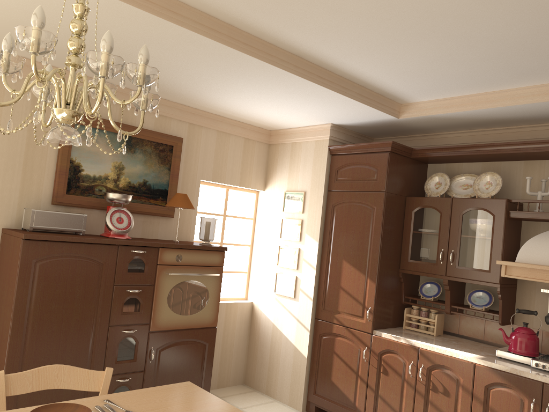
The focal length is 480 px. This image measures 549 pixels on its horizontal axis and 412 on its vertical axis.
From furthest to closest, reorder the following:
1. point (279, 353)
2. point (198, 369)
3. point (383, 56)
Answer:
point (279, 353)
point (198, 369)
point (383, 56)

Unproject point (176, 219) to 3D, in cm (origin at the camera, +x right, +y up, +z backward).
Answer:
(-84, -11, -407)

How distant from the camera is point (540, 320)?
311 cm

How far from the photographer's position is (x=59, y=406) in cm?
172

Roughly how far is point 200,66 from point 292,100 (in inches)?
32.3

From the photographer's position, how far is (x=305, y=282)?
13.8 feet

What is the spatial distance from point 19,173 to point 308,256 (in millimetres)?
2356

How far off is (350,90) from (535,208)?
63.6 inches

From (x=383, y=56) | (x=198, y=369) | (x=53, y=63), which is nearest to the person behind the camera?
(x=383, y=56)

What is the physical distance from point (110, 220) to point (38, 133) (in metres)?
0.78

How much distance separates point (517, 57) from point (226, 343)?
3.34 m

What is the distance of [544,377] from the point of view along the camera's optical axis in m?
2.80

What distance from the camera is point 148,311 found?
3.39 meters

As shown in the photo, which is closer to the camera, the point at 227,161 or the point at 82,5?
the point at 82,5

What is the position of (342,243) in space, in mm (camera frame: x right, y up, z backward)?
(571, -314, -4002)

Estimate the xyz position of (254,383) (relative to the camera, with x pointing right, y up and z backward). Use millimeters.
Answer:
(-192, -1698, -4541)

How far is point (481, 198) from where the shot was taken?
3.54m

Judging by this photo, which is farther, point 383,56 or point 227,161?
point 227,161

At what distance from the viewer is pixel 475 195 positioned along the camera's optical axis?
3.65 metres

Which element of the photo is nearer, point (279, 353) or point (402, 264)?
point (402, 264)

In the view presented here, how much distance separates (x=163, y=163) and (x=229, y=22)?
1.69m

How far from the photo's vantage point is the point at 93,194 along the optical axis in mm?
3560

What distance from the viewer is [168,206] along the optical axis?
3689 millimetres
